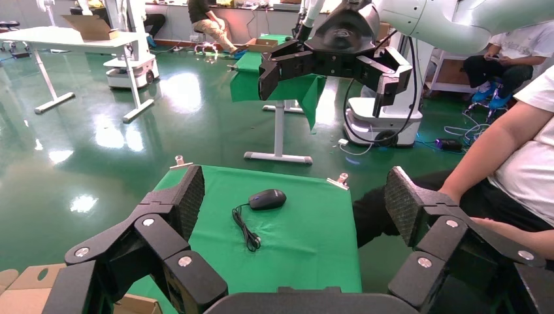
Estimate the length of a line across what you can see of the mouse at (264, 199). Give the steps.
Physical span ≈ 10.1 cm
Opposite edges: (249, 201), (285, 197)
Span in pixels = √((285 − 249)² + (201 − 197)²) = 36 px
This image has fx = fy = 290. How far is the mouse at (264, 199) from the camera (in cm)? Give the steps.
Distance = focal length × physical span / span in pixels = 290 × 10.1 / 36 = 81.4 cm
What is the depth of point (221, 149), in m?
2.222
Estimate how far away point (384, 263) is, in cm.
132.1
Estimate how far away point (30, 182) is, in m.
1.781
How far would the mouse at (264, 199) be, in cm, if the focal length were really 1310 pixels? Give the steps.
Distance = focal length × physical span / span in pixels = 1310 × 10.1 / 36 = 367.5 cm
